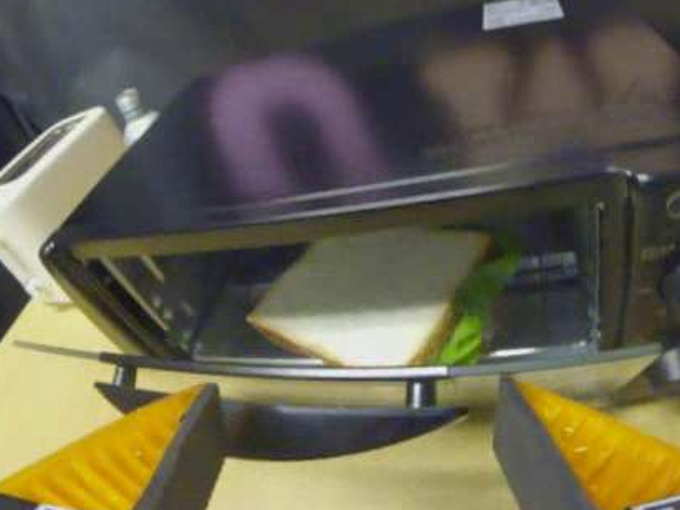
**Question:** How far off is the sandwich at 374,293 from whoever took this picture?
**Answer:** 0.283 m

**Question:** The toaster oven at 432,199 and the surface at 432,245: which of them is farther from the lens?
**Answer:** the surface at 432,245

**Question:** Length of the straight line joining the sandwich at 374,293 and the toaster oven at 432,199?
**Answer:** 0.105 m

**Question:** Please identify which of the surface at 576,414 and the surface at 568,303 is nearest the camera.
**Answer:** the surface at 576,414

**Question:** What's the distance to the surface at 103,282 from the camera position?
**Answer:** 0.288 m

**Question:** Distance of the surface at 85,76 from the lens?
**Answer:** 0.788 m

